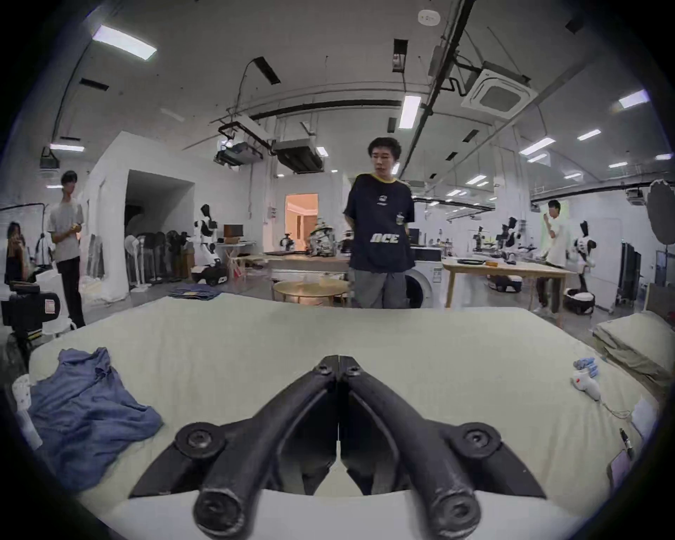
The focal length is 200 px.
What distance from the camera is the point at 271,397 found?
347mm

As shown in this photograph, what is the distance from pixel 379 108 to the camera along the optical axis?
472.8 cm

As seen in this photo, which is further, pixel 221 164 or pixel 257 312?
pixel 221 164

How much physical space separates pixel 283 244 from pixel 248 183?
3633 millimetres

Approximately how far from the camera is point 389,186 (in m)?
1.189

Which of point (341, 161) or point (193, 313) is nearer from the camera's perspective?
point (193, 313)

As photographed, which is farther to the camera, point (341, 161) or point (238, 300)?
point (341, 161)

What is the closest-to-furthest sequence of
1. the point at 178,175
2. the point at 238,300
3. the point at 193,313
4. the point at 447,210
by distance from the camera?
the point at 193,313 → the point at 238,300 → the point at 178,175 → the point at 447,210

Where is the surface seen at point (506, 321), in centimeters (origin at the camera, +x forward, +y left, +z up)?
(66.7, -75.7, -22.9)

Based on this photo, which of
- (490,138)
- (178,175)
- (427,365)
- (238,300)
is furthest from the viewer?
(490,138)

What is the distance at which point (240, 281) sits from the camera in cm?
390.2

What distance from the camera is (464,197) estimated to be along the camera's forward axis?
6634 millimetres

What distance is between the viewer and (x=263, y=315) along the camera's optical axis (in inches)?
30.67

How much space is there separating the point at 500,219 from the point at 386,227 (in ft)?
20.671

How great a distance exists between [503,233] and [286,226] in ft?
20.402

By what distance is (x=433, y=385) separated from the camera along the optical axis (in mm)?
380

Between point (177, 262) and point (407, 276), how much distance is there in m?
4.668

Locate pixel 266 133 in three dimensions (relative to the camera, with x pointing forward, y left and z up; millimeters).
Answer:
(3795, 1672, 3225)

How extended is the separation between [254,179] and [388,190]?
585.7 cm

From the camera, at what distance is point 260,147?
5297mm

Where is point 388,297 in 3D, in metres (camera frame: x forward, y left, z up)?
(1.197, -0.315, -0.166)

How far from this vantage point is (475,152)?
5374mm

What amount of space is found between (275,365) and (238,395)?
13.8 cm
